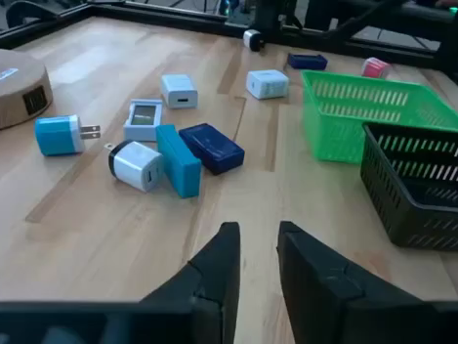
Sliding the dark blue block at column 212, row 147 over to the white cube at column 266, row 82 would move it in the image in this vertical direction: up.
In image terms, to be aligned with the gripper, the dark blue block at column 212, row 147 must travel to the right.
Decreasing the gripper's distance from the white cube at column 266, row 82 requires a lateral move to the right.
